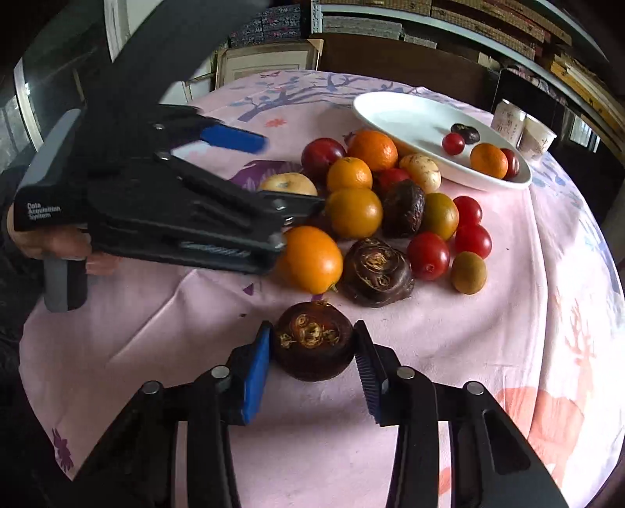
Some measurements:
Of the point at (245, 159) and the point at (219, 73), the one farther from the camera is the point at (219, 73).
Between the point at (235, 427) and the point at (331, 290), the one more in the foreground is the point at (235, 427).
From the point at (331, 290) to the point at (283, 118) it is 28 centimeters.
From where the picture was taken, the point at (304, 370) is about 10 centimeters away.
The range from the camera to the point at (283, 118) is 30 centimeters.
Measured point to point, the point at (235, 427) and the point at (245, 159) are 24 centimeters apart.
In this image, the depth of the point at (321, 69) is roughly 93 centimeters.
